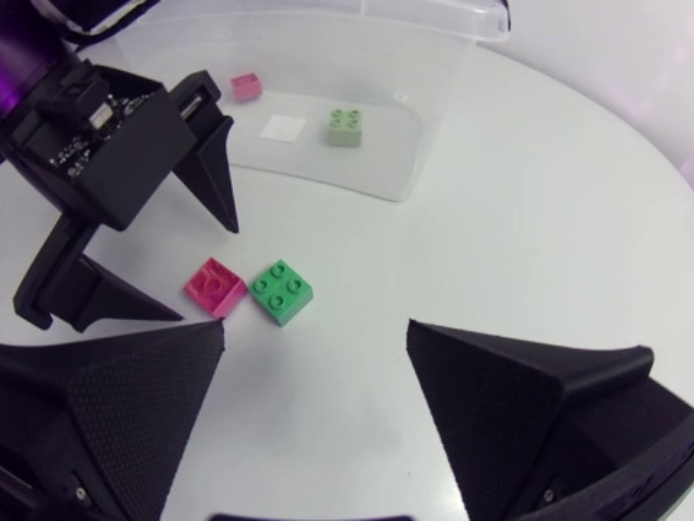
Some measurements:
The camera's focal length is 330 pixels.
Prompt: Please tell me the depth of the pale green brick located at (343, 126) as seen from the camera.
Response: 29.0 cm.

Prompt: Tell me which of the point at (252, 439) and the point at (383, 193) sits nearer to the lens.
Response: The point at (252, 439).

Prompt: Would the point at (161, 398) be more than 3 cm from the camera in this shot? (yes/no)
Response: Yes.

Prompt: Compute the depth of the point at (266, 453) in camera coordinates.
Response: 18.0 cm.

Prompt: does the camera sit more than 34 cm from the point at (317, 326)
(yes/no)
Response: No.

